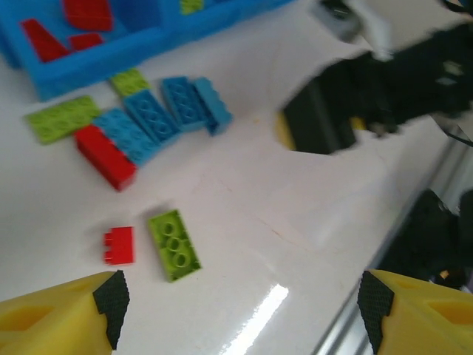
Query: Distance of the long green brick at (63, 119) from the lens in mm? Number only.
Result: 287
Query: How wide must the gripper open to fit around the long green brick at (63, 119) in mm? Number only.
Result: 34
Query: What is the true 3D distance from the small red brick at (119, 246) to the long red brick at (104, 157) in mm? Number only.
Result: 84
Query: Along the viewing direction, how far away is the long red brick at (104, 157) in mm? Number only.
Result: 269
